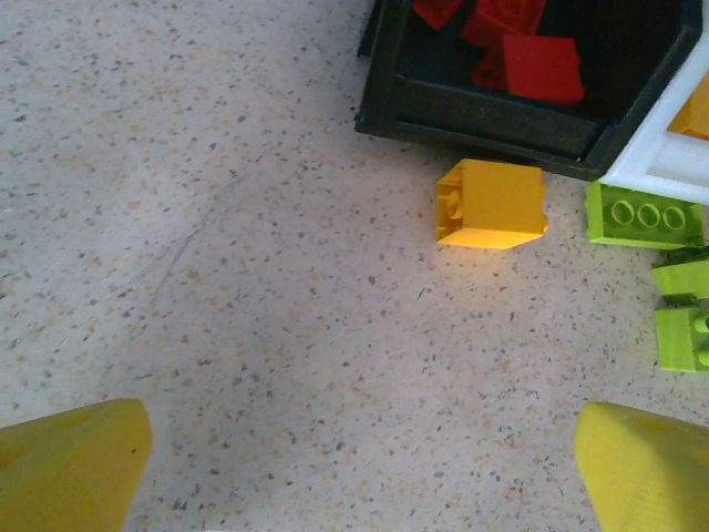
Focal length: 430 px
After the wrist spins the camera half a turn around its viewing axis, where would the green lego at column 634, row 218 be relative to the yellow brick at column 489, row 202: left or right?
left

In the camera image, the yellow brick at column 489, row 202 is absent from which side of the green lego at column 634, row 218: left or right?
right

